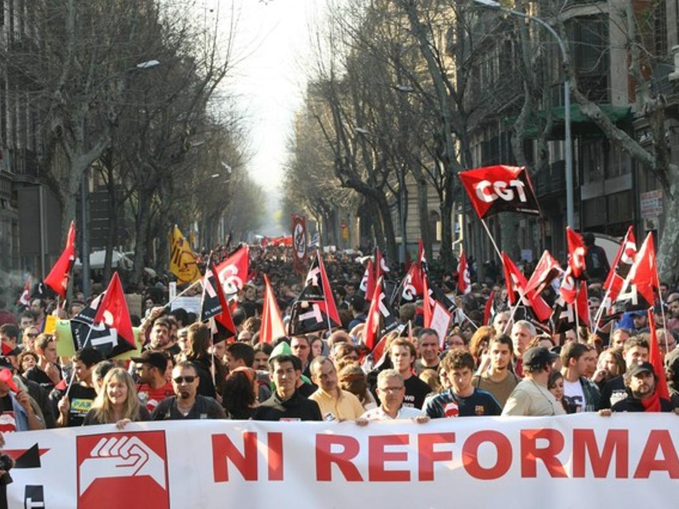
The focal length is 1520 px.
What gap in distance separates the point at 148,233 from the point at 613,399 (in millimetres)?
41310

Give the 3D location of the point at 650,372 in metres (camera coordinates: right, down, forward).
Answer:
(1.84, 0.70, 9.00)

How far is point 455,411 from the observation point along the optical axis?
8.91 m

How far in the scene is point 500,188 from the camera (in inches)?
593

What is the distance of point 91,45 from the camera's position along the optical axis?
29.7 m

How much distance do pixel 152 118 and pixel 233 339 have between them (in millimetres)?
24307

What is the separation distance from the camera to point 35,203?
23.8 meters

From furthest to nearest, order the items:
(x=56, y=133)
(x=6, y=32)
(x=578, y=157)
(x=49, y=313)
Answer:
(x=578, y=157)
(x=6, y=32)
(x=56, y=133)
(x=49, y=313)

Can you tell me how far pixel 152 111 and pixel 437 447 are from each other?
31.6m

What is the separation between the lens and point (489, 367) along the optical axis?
10.2m

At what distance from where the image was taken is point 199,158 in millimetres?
56235

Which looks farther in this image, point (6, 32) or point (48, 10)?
point (6, 32)

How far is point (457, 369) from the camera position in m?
8.87

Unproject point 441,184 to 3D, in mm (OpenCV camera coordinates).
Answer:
(3123, -2124, 46428)

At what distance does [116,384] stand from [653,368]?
3.21m

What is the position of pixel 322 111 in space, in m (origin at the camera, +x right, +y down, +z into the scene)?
(-0.66, -5.51, 58.78)

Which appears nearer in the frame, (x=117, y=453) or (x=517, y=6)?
(x=117, y=453)

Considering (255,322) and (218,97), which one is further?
(218,97)

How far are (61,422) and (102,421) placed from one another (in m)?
1.30

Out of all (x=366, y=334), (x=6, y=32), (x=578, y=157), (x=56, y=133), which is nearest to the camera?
(x=366, y=334)

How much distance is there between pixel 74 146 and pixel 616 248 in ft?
39.7

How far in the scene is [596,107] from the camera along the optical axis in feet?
76.6

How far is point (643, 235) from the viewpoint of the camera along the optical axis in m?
39.4
